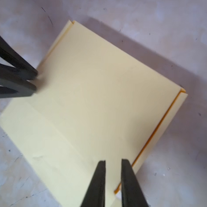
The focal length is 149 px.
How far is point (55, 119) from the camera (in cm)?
15.2
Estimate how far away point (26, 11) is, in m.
0.26
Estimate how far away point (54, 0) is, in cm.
25.0
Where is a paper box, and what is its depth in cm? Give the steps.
Pixel: (103, 106)
Edges: (47, 188), (130, 56)
Size in the image = sqrt((130 - 47)^2 + (188 - 56)^2) = 156 px
Physical size ≈ 14.3 cm
Distance = focal length * physical size / size in the image = 149 * 14.3 / 156 = 13.7 cm
